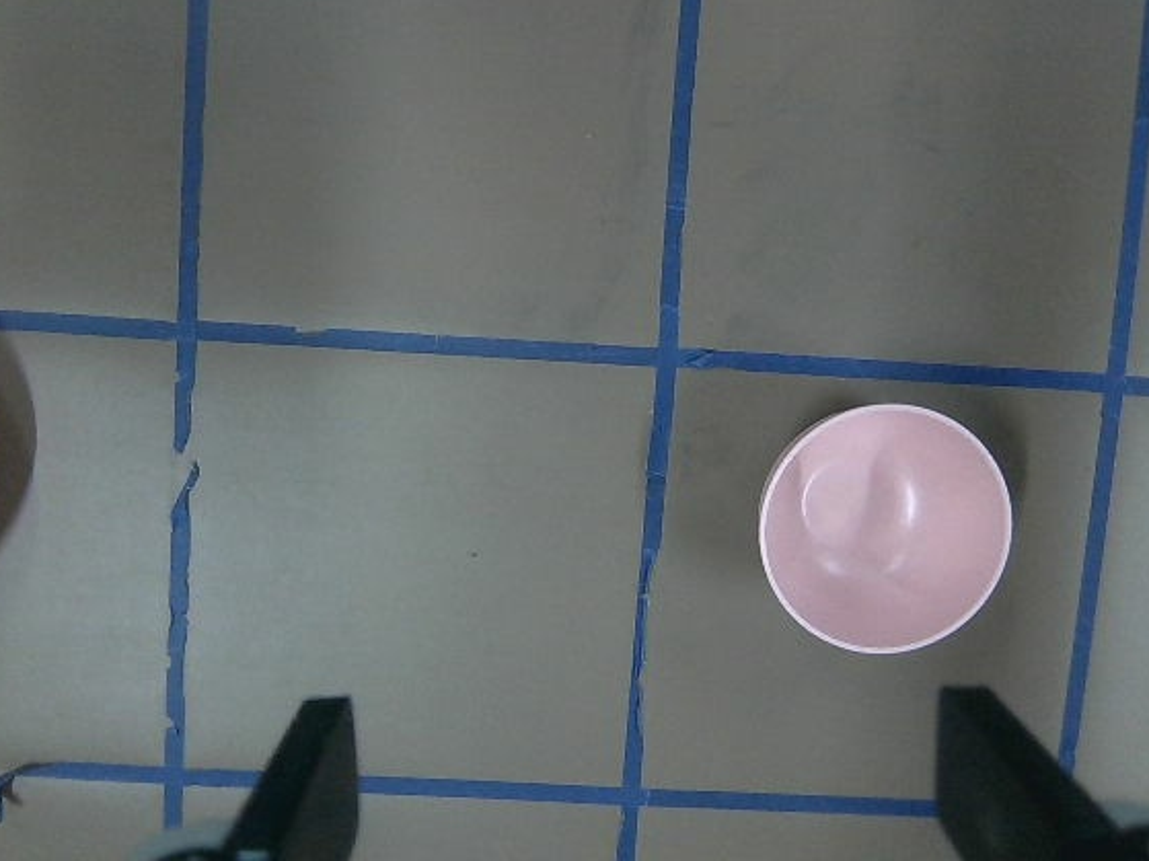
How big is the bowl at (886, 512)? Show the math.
Real span ~ 11.7 cm
Edges: (759, 529), (1010, 529)
Apparent span = 1010 - 759 = 251 px
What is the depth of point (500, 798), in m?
0.51
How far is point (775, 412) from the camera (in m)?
0.50
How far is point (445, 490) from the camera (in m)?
0.49
